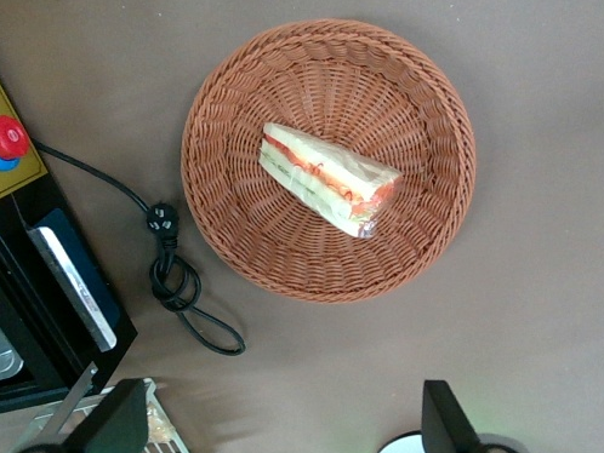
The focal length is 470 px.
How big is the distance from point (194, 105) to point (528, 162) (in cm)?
35.6

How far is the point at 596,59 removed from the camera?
458 mm

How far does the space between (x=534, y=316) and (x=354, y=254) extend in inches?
9.93

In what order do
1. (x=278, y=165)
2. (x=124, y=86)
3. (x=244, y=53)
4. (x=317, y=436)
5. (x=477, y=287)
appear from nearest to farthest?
(x=244, y=53), (x=278, y=165), (x=124, y=86), (x=477, y=287), (x=317, y=436)

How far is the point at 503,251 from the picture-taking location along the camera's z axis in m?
0.551

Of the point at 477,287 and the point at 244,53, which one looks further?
the point at 477,287

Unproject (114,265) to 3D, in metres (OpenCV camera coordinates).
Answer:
(-0.234, 0.050, 0.597)

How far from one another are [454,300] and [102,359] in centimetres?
42.1

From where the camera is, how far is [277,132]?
462 mm

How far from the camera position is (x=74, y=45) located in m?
0.492

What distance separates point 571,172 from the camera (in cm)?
50.6

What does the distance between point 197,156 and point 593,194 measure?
436 mm

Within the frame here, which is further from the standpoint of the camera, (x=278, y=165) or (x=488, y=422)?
(x=488, y=422)

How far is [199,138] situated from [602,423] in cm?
67.6

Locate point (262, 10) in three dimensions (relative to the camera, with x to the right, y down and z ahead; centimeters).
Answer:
(-3.8, -21.1, 46.5)

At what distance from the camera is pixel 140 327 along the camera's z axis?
635mm

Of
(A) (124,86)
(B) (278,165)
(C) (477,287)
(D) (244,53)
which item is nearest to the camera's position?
(D) (244,53)

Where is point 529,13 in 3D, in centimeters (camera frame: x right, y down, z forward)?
(22.0, -20.6, 44.6)

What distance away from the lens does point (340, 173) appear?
42.5 cm

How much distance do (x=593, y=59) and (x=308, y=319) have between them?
1.416ft

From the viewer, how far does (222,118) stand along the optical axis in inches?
19.11

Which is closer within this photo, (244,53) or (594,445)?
(244,53)

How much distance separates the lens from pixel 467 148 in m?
0.446
